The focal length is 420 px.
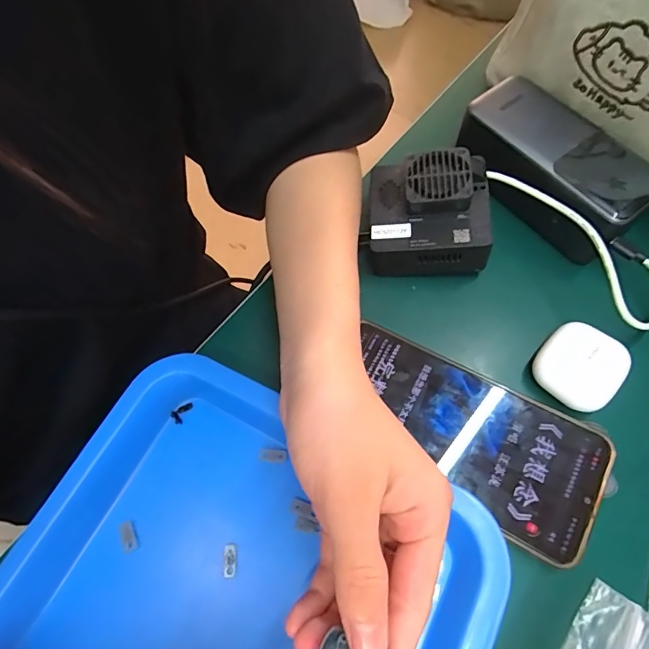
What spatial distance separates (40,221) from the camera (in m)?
0.187

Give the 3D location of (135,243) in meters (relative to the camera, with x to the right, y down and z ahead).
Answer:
(-0.108, -0.046, 0.242)

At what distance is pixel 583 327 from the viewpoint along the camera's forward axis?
0.846ft

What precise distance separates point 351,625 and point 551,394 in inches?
6.87

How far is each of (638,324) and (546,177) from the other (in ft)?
0.345

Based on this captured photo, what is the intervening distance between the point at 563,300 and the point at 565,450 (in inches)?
4.06

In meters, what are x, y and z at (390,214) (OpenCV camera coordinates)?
(0.043, -0.072, 0.280)

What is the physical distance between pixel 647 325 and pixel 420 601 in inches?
8.27

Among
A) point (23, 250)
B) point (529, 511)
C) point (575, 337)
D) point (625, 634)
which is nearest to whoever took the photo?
point (625, 634)

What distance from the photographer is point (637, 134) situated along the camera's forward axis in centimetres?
27.5

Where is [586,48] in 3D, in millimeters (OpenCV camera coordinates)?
(163, -172, 264)

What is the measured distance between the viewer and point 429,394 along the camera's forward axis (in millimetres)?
256

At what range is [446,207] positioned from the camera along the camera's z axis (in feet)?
0.874

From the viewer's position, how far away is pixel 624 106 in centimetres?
27.1

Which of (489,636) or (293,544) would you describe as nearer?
(489,636)

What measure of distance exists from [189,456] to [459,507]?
158 mm

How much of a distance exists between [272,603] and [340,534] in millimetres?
95

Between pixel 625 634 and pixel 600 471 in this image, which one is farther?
pixel 600 471

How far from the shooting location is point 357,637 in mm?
148

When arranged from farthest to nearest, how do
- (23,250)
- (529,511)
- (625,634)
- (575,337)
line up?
1. (575,337)
2. (529,511)
3. (23,250)
4. (625,634)

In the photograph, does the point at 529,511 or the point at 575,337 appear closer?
the point at 529,511

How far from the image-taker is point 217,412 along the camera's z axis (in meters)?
0.266

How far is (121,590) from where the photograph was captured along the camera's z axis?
23.2 cm
